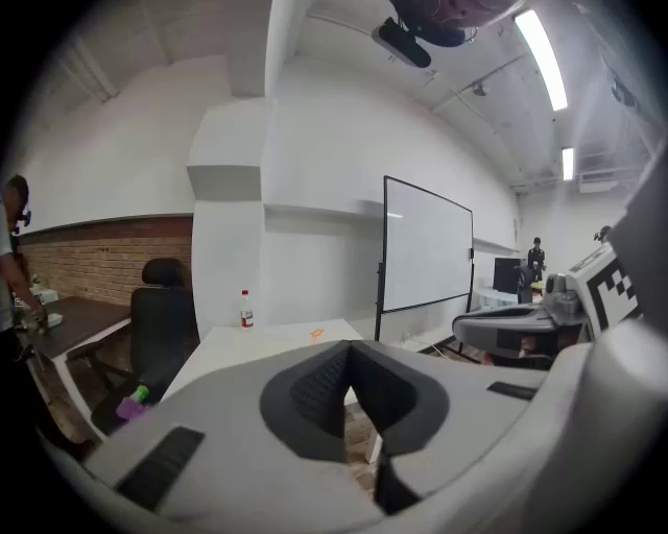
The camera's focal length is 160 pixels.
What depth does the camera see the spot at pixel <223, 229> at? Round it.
Seen from the camera, the spot at pixel <223, 229> lies at a depth of 0.71 m.
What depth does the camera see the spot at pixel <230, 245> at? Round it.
Seen from the camera, the spot at pixel <230, 245> lies at a depth of 0.73 m.
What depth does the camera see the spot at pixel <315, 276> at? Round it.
Seen from the camera, the spot at pixel <315, 276> lies at a depth of 1.07 m.
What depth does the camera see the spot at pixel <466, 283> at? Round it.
Seen from the camera, the spot at pixel <466, 283> lies at a depth of 1.30 m.
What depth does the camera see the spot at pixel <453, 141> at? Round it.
Seen from the camera, the spot at pixel <453, 141> lies at a depth of 1.27 m.
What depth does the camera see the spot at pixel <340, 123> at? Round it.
Seen from the camera, the spot at pixel <340, 123> lies at a depth of 0.84 m.
